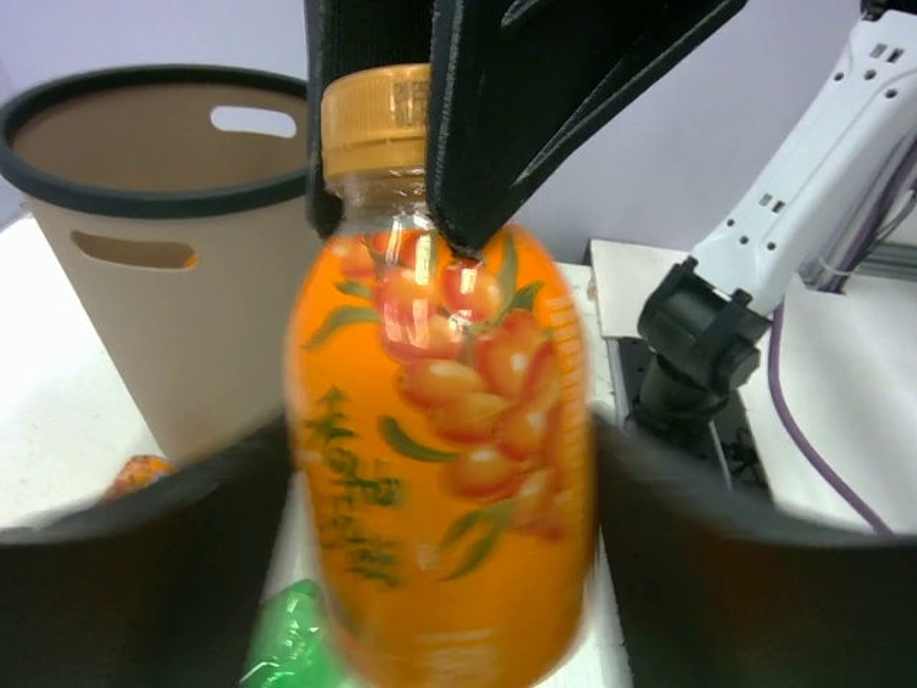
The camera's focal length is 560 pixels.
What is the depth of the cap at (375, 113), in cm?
9.5
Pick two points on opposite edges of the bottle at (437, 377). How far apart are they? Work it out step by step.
Physical size ≈ 5.8 cm
Opposite edges: (286, 388), (585, 367)
Size in pixels = √((585 - 286)² + (388 - 367)²) = 300 px
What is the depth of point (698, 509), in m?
0.08
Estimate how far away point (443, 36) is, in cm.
8.6
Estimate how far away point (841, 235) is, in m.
0.67
